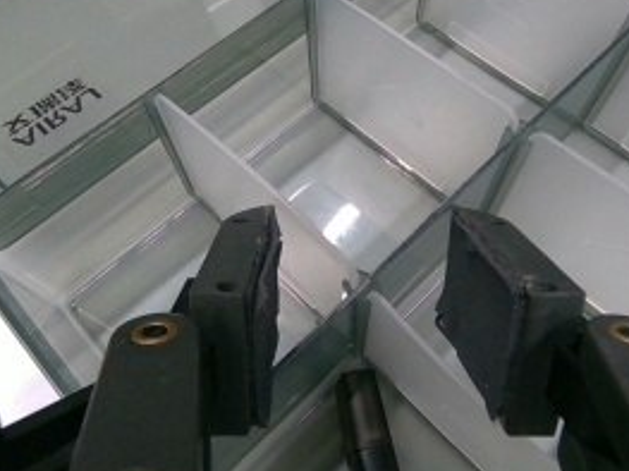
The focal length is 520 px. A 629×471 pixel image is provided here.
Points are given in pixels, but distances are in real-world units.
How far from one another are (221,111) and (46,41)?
0.247ft

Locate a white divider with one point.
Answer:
(242,204)

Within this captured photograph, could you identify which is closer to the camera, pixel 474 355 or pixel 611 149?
pixel 474 355

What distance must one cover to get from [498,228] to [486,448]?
0.041 metres

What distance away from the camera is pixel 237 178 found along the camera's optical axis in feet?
0.343

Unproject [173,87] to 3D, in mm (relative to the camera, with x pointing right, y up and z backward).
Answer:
(-32, 33, -118)

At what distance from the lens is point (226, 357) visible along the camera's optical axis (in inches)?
2.59

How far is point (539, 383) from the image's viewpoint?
6.6cm

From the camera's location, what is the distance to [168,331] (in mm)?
62

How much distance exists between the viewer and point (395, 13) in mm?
181

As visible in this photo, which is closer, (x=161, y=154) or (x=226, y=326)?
(x=226, y=326)

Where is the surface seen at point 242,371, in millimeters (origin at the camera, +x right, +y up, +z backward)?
(-9, -17, -66)

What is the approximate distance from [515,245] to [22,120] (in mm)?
159

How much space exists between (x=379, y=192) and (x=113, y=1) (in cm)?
12.8

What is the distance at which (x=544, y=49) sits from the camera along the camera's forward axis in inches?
5.90

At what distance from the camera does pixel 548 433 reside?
6.8cm

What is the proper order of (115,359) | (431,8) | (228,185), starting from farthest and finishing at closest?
(431,8) → (228,185) → (115,359)

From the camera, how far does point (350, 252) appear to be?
0.141 m
